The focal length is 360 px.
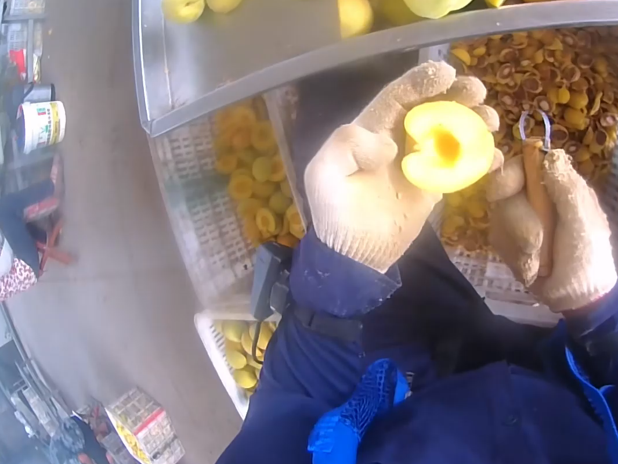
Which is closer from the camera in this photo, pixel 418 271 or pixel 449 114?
pixel 449 114

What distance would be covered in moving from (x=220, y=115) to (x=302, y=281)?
0.727 metres

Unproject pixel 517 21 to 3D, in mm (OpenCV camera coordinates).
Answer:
(162, -176, 220)

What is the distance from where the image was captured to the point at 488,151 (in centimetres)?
23.0

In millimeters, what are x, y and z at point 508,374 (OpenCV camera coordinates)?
(163, 125, 252)

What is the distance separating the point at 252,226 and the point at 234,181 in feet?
0.397

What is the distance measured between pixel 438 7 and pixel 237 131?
67.2cm

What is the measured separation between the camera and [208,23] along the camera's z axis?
1.463 feet

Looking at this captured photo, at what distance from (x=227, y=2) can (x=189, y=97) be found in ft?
0.482

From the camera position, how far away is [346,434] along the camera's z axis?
25.0 cm

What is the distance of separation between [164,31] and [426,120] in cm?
47.8

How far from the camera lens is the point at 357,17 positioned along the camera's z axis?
0.287 meters

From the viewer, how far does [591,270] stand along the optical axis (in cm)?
20.7

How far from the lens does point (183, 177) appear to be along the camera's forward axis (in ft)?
2.614

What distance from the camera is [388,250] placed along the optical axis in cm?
26.6

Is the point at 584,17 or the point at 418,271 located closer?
the point at 584,17

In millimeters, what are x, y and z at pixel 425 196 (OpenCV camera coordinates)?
(91, -28, 268)

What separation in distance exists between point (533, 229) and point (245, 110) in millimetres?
738

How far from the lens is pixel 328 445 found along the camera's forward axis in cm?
22.7

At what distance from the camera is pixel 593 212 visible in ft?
0.661
